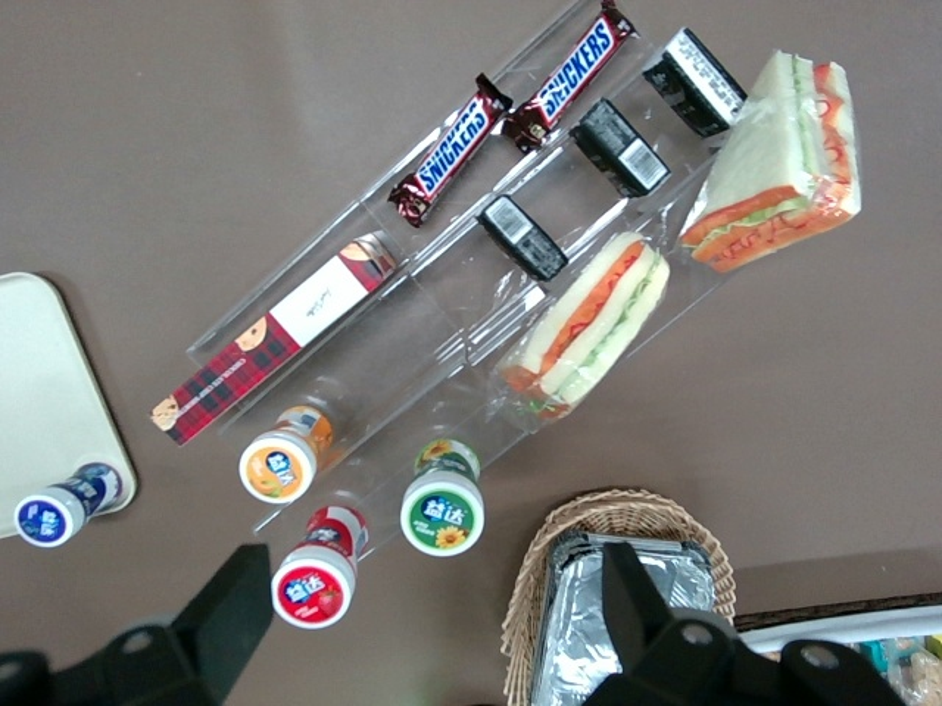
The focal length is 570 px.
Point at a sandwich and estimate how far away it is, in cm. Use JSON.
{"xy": [783, 183], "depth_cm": 30.4}
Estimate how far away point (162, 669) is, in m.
0.090
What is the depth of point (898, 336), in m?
0.580
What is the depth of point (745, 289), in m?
0.570
